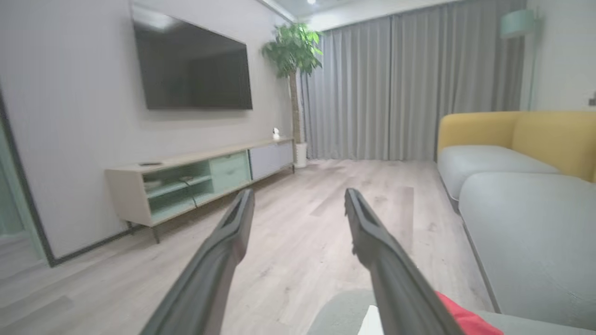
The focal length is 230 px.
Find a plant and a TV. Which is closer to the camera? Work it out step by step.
Plant: pixel (292, 50), depth ≈ 288.4 cm
TV: pixel (193, 61), depth ≈ 192.0 cm
Comparison: 192.0 < 288.4
Closer to the camera: TV
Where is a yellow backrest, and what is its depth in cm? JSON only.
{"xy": [553, 134], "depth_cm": 147.6}
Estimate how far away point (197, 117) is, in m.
2.120
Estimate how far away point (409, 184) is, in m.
2.338
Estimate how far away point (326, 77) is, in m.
3.754
